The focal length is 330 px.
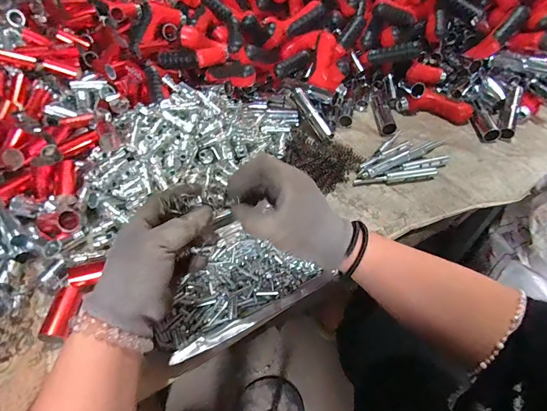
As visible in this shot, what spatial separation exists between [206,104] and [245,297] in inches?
13.35

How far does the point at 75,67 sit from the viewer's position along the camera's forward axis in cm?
69.4

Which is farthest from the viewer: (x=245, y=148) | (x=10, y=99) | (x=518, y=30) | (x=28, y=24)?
(x=28, y=24)

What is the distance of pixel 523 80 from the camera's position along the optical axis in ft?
2.264

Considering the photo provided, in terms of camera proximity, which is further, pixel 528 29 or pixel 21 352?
pixel 528 29

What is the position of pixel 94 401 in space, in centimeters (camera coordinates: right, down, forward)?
(-13.1, 14.3, 24.0)

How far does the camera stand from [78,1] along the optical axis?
0.769 m

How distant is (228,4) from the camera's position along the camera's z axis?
0.733m

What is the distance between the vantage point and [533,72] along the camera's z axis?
2.229 feet

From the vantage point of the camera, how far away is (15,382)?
1.220ft

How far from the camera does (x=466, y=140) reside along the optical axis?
0.634 meters

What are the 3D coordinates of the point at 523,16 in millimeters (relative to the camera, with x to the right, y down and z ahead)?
(503, -379, 659)

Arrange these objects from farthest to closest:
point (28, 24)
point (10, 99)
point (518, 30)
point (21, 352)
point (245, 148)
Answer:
point (28, 24), point (518, 30), point (10, 99), point (245, 148), point (21, 352)

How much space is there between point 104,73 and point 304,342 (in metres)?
0.830

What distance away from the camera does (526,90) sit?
0.669 metres

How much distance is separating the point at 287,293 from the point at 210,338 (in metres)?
0.106

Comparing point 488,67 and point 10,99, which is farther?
point 488,67

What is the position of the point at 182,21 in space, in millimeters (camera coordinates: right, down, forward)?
(-197, -398, 712)

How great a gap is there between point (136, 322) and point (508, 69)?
836mm

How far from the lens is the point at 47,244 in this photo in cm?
45.8

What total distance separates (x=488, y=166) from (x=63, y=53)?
863 millimetres

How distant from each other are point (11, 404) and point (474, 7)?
1020 millimetres

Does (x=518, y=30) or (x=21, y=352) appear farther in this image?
(x=518, y=30)
